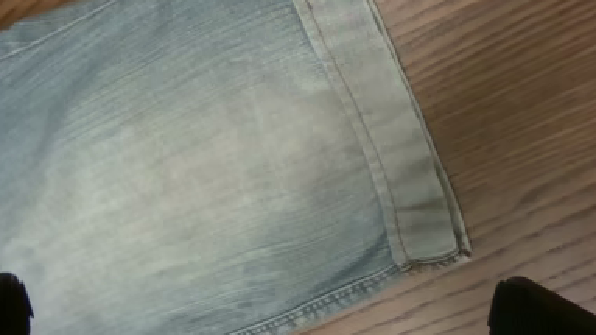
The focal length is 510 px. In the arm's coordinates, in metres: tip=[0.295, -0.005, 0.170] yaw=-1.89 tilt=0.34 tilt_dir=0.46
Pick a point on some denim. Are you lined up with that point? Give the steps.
Denim: pixel (161, 151)
Spot straight below the gripper: (342, 122)
Offset right in the picture ≈ -0.105 m
Offset up in the picture ≈ -0.024 m
Picture right, in the arm's axes = (cos(yaw), sin(yaw)) = (cos(-1.89), sin(-1.89)) = (-0.314, -0.949)
Picture up, in the arm's axes = (-sin(yaw), cos(yaw)) = (0.949, -0.314)
Move = offset right × picture right + offset up × picture up = -0.105 × (-0.314, -0.949) + (-0.024) × (0.949, -0.314) = (0.010, 0.107) m
New position = tip + move = (0.295, -0.005) + (0.010, 0.107) = (0.305, 0.102) m
Length of the move = √(0.010² + 0.107²) = 0.107 m
Lined up (within 0.02 m)? 0.107 ≥ 0.02, so no
